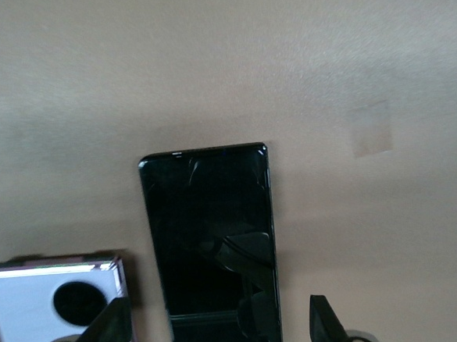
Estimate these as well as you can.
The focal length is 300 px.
To aim directly at the phone located at <208, 196>, the end effector must shift, in its own camera frame, up.
Moving straight along its axis, the tool tip reaches the level of the phone located at <208, 196> after 1.2 centimeters.
Measured left/right from the fingertips, the phone located at <208, 196> sits 0.8 centimeters to the left.
